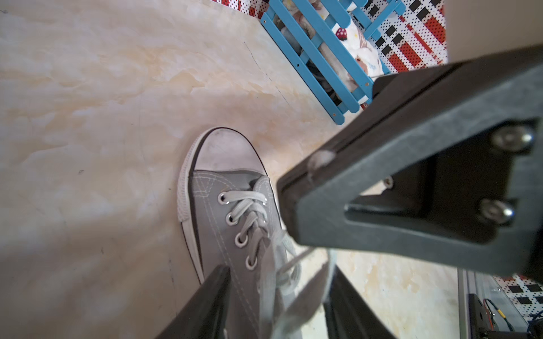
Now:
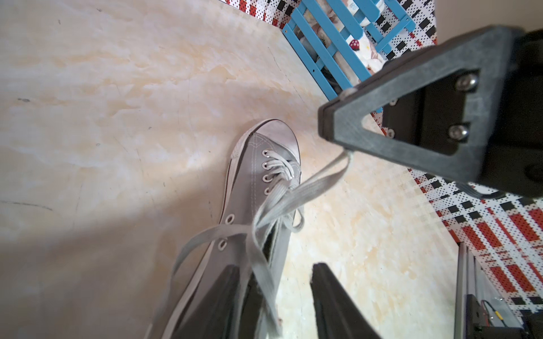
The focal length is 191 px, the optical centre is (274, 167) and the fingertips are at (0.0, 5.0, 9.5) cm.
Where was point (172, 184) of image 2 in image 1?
[114, 247]
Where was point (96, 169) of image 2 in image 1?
out of view
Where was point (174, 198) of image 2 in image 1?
[118, 266]
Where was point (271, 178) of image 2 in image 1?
[246, 236]
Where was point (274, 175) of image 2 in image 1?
[248, 230]
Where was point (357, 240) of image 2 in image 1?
[356, 262]
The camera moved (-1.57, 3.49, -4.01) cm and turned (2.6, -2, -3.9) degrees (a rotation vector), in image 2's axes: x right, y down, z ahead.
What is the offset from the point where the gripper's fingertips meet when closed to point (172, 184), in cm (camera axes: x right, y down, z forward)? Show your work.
In image 1: (114, 247)
Lens distortion: small
Without the rotation = (114, 247) rotated by (-2.6, 2, 3.9) degrees = (117, 244)
Shift in y = 244 − 184 = 60 px
Pixels from centre = 244 − 167 = 77 px
Depth = (focal length × move down − pixels from centre × move ahead) / shift = (191 × 3.49 − 77 × (-4.01)) / 60 = (666.59 − (-308.77)) / 60 = 975.36 / 60 = 16.3 cm
Right of the camera ≈ -8.7 cm
Down from the camera ≈ 1.3 cm
From the fingertips = (right, down, depth) − fingertips = (-8.7, 1.3, 16.3) − (0.0, 5.0, 9.5) = (-8.7, -3.7, 6.8) cm
If I closed now, would that point be between the fingertips? no
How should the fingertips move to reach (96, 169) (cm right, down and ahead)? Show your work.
In image 1: out of view, so can't triangulate
Depth ≈ 14.4 cm
Right of the camera = (x − centre x) × depth / focal length = (96 − 274) × 14.4 / 191 = -13.4 cm
Down from the camera = (y − centre y) × depth / focal length = (169 − 167) × 14.4 / 191 = 0.2 cm
From the fingertips = (right, down, depth) − fingertips = (-13.4, 0.2, 14.4) − (0.0, 5.0, 9.5) = (-13.4, -4.8, 4.9) cm
If I closed now, would that point be between the fingertips? no
